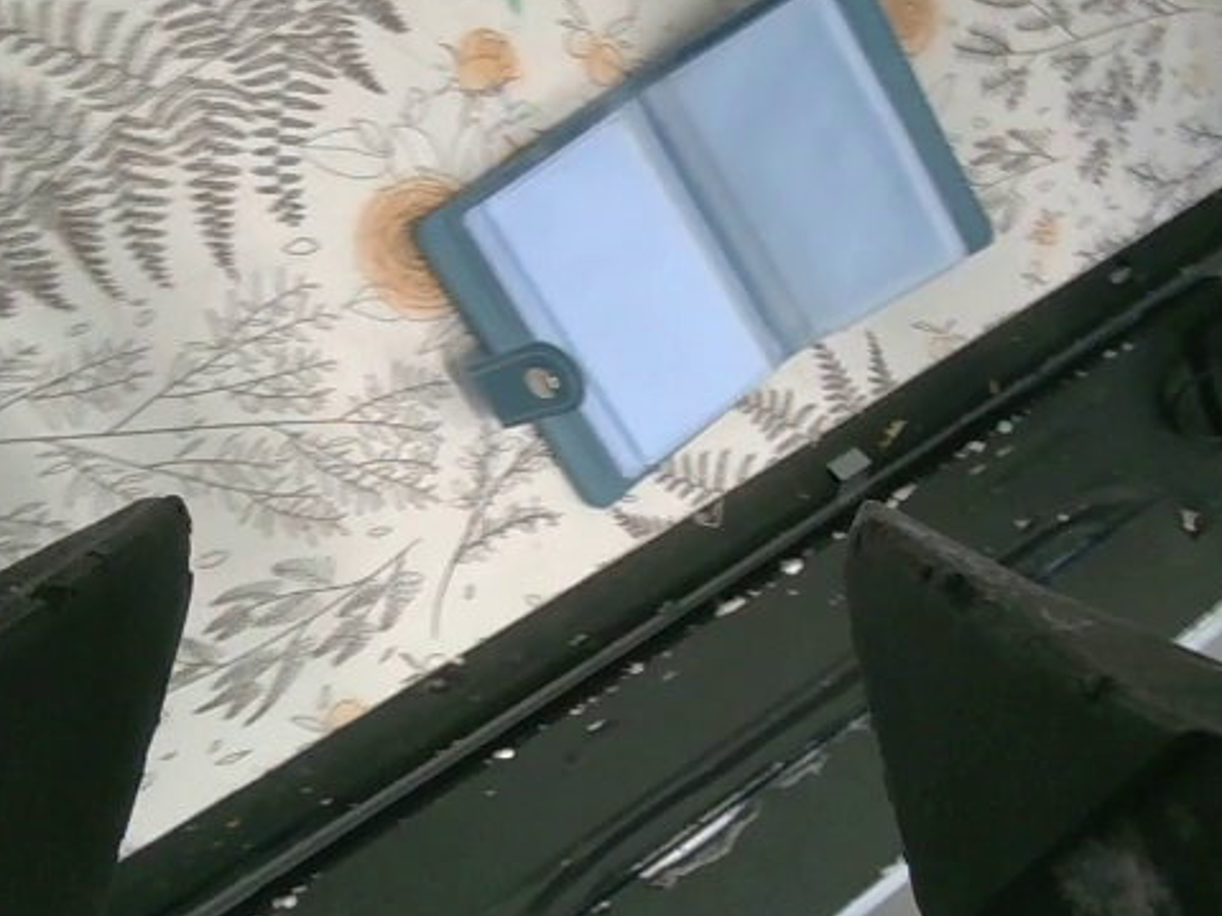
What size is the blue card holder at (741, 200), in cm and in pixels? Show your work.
Physical size ≈ 15.7 cm
Opposite edges: (476, 387), (917, 88)
Size in pixels = √((917 - 476)² + (387 - 88)²) = 533 px
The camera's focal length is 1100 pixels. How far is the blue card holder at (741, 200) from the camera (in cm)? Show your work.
Depth = focal length · physical size / size in pixels = 1100 · 15.7 / 533 = 32.4 cm
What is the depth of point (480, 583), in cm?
33.0
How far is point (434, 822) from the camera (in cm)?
32.7
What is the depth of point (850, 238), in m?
0.331
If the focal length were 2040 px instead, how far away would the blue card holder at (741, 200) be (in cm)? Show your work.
Depth = focal length · physical size / size in pixels = 2040 · 15.7 / 533 = 60.1 cm
